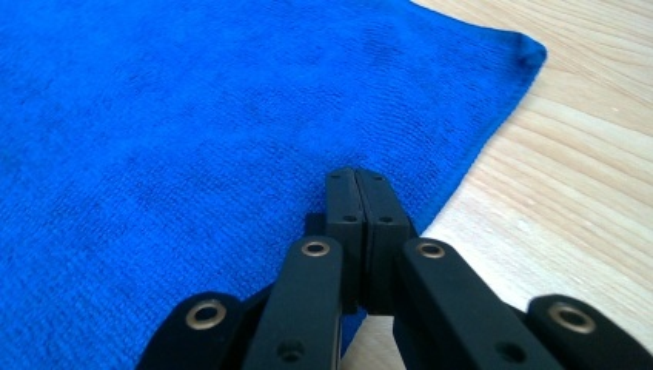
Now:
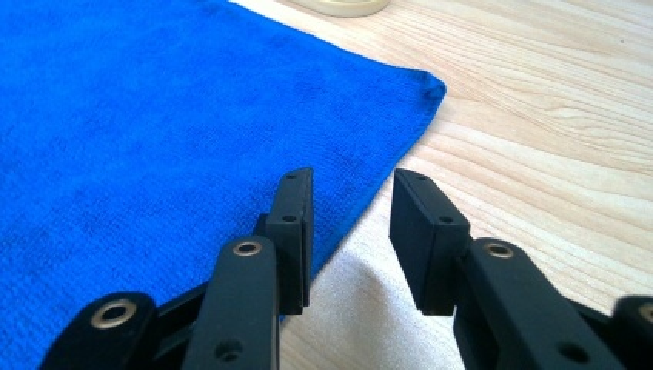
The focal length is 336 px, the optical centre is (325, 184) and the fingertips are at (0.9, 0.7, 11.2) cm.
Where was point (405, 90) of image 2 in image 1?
[491, 55]
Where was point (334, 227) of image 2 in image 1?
[417, 215]
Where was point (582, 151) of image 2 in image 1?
out of view
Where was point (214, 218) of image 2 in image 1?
[286, 196]
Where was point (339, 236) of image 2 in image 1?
[422, 226]
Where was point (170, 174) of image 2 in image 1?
[230, 142]
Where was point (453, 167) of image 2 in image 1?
[545, 150]
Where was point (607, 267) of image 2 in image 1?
out of view
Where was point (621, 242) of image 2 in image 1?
out of view
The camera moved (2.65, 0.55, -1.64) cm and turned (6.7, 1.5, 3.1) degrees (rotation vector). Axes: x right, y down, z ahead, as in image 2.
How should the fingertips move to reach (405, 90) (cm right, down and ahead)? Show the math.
In image 1: (491, 55)
Lens distortion: small
With the camera's turn undone = (491, 55) rotated by (-6.7, -1.5, -3.1) degrees = (468, 92)
Shift in x = 468 - 405 = 63 px
Pixels from centre = 468 - 325 = 143 px
Depth = (focal length * move right - pixels from centre * move ahead) / shift = (336 * 2.65 - 143 * (-1.64)) / 63 = (890.4 - (-234.52)) / 63 = 1124.92 / 63 = 17.9 cm
Right of the camera = (x - centre x) * depth / focal length = (405 - 325) * 17.9 / 336 = 4.3 cm
Down from the camera = (y - centre y) * depth / focal length = (90 - 184) * 17.9 / 336 = -5.0 cm
Offset = (right, down, depth) - fingertips = (4.3, -5.0, 17.9) - (0.9, 0.7, 11.2) = (3.4, -5.7, 6.7) cm
Between the fingers? no
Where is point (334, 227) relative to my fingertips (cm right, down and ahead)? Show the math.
In image 1: (417, 215)
Lens distortion: small
With the camera's turn undone = (417, 215) rotated by (-6.7, -1.5, -3.1) degrees = (412, 250)
Shift in x = 412 - 334 = 78 px
Pixels from centre = 412 - 325 = 87 px
Depth = (focal length * move right - pixels from centre * move ahead) / shift = (336 * 2.65 - 87 * (-1.64)) / 78 = (890.4 - (-142.68)) / 78 = 1033.08 / 78 = 13.2 cm
Right of the camera = (x - centre x) * depth / focal length = (334 - 325) * 13.2 / 336 = 0.4 cm
Down from the camera = (y - centre y) * depth / focal length = (227 - 184) * 13.2 / 336 = 1.7 cm
Offset = (right, down, depth) - fingertips = (0.4, 1.7, 13.2) - (0.9, 0.7, 11.2) = (-0.5, 1.0, 2.0) cm
Between the fingers? no
